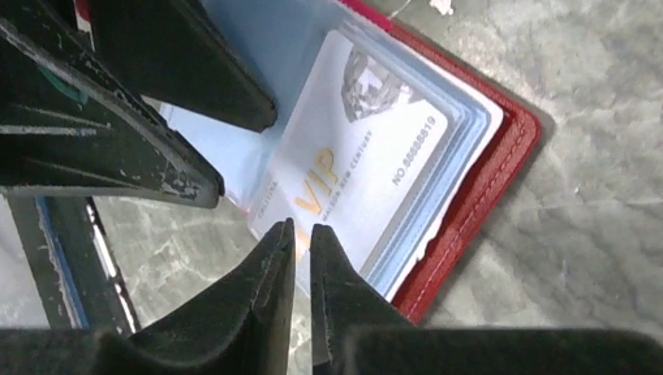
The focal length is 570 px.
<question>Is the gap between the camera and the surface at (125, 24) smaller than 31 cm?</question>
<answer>Yes</answer>
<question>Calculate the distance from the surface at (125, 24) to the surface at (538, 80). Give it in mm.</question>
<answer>distance from the surface at (125, 24) to the surface at (538, 80) is roughly 141 mm</answer>
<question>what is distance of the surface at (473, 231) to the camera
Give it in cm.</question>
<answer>The surface at (473, 231) lies at roughly 17 cm from the camera.</answer>
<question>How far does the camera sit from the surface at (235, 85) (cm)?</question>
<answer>The surface at (235, 85) sits 20 cm from the camera.</answer>
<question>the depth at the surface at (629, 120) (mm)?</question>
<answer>From where the picture was taken, the surface at (629, 120) is about 141 mm away.</answer>
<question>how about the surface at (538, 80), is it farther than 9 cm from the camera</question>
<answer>Yes</answer>
